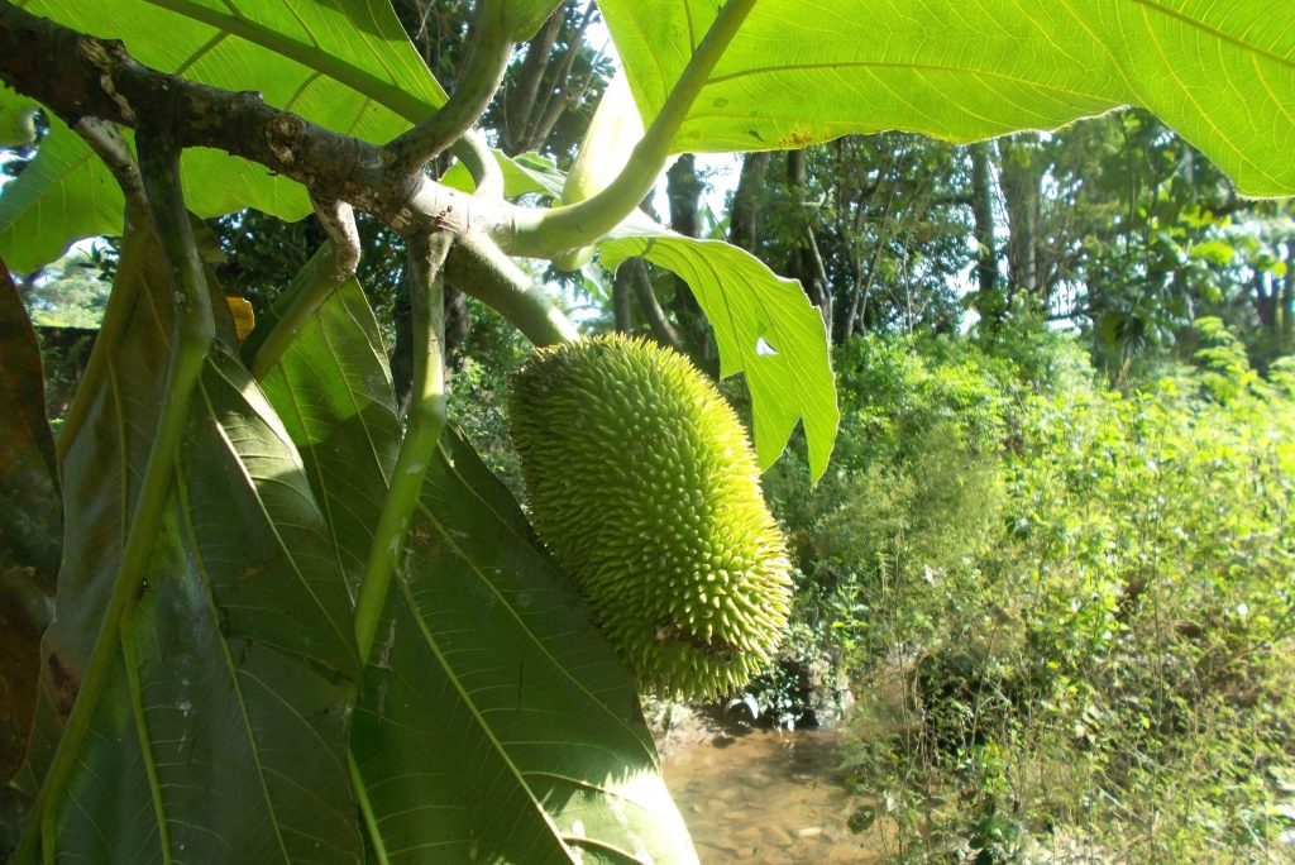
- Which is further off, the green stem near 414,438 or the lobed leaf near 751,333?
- The lobed leaf.
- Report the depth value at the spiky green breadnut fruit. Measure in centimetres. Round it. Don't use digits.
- Fifty-five centimetres.
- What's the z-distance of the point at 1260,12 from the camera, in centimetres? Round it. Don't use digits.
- Forty-nine centimetres.
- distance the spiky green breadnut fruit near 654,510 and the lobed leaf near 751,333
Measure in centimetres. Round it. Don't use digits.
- Fourteen centimetres.
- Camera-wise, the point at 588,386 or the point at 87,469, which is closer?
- The point at 87,469.
